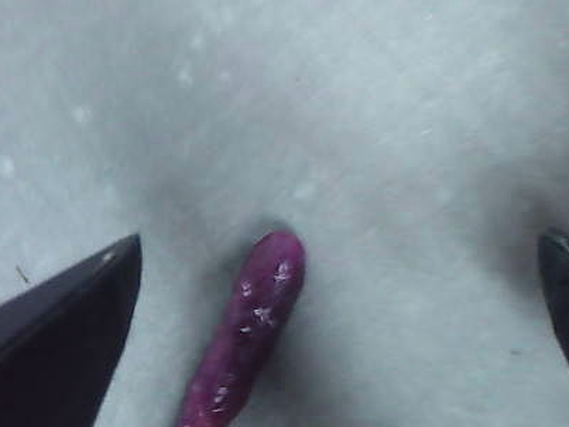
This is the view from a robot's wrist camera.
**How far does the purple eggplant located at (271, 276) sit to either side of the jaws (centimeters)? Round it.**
Left by 4 cm

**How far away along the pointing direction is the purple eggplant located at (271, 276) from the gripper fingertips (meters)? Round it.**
0.22 m

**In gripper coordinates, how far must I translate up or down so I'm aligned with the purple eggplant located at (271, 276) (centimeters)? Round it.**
Down by 15 cm

